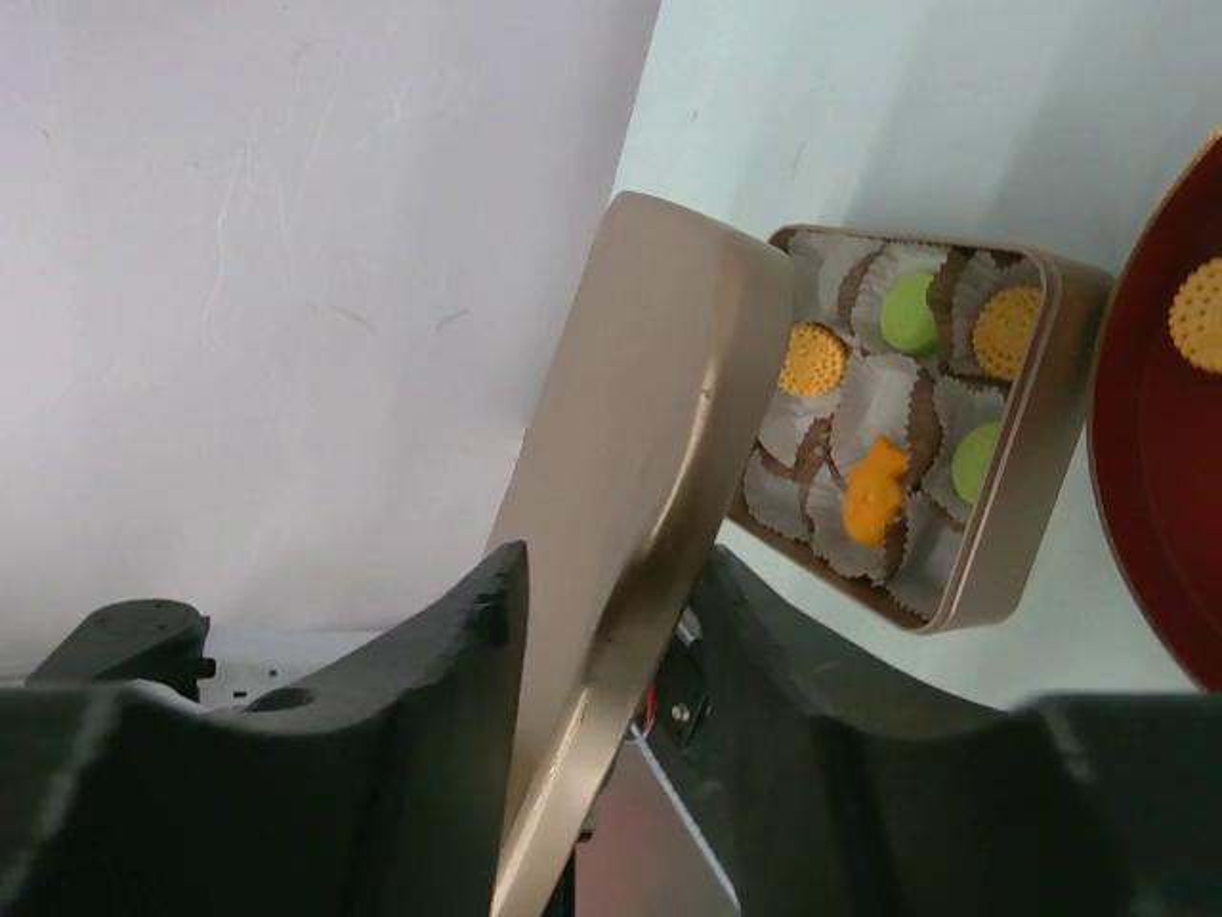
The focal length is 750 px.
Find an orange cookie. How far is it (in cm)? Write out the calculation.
Position in the image: (1194, 316)
Endpoints: (1195, 270), (1195, 365)
Apparent span = 365 − 270 = 95 px
Physical span ≈ 3.8 cm
Depth = focal length × physical span ÷ apparent span = 750 × 3.8 ÷ 95 = 30.0 cm
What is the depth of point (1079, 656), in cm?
34.2
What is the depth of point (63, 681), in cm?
39.3
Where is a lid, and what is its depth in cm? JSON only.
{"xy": [652, 488], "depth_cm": 13.3}
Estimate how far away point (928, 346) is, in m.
0.402
